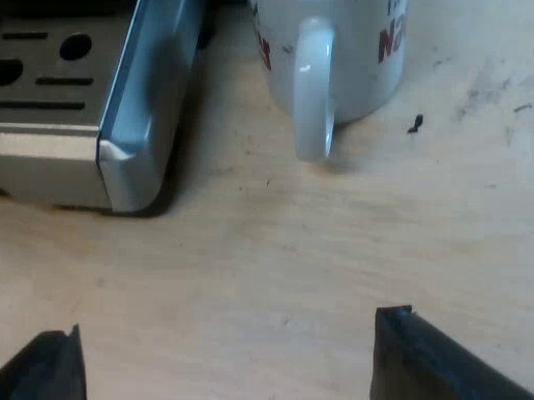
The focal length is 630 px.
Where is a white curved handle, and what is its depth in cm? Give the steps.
Position in the image: (314, 110)
Edge pixels: (314, 18), (314, 160)
Apparent size = 160 - 18 = 142 px
Actual size ≈ 6.7 cm
Distance from the camera = focal length * actual size / apparent size = 630 * 6.7 / 142 = 29.7 cm
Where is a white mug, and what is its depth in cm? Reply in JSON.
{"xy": [328, 22], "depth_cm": 29.1}
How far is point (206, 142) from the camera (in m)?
0.375
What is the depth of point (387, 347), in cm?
10.6
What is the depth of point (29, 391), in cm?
9.2
